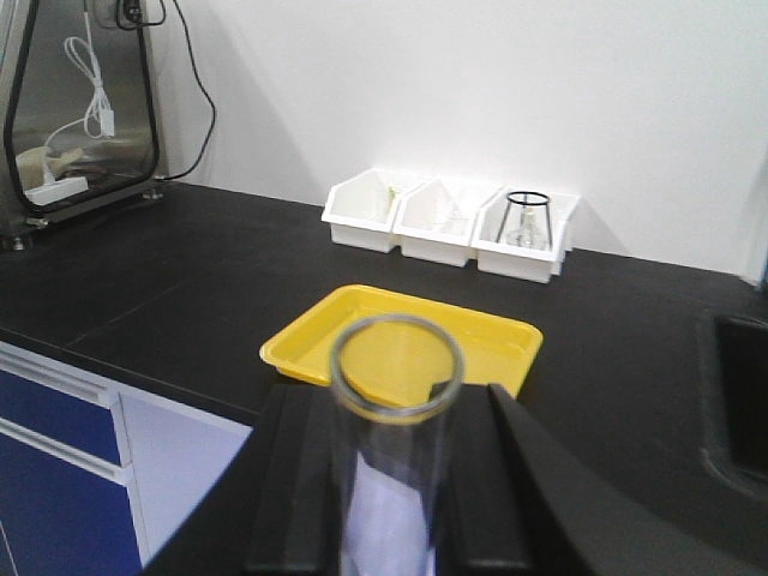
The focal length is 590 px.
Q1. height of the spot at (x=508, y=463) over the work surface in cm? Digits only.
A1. 38.7

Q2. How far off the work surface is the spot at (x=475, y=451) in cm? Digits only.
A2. 38.7

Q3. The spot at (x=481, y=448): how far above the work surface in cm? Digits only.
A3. 38.7

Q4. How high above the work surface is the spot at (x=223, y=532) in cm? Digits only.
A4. 39.2

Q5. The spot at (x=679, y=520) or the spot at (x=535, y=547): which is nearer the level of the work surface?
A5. spot at (x=679, y=520)

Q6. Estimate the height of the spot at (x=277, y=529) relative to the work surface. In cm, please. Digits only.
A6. 39.1

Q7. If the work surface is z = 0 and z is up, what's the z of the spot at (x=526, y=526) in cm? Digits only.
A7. 38.9

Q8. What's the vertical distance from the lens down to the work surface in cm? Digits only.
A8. 45.5

